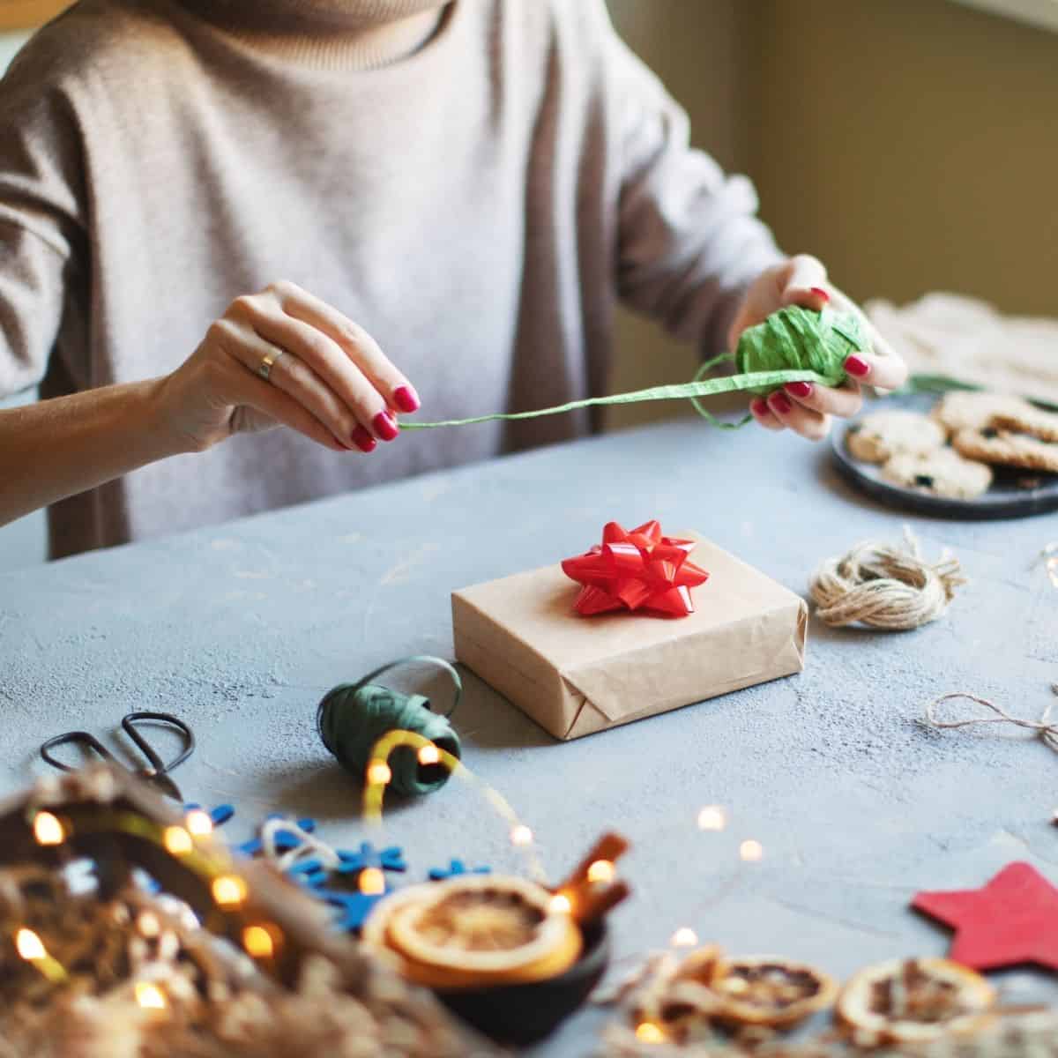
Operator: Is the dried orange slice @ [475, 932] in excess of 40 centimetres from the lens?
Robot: Yes
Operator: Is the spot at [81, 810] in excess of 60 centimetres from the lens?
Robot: Yes
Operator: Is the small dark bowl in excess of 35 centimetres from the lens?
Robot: Yes
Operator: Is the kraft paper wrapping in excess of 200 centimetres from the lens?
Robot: No
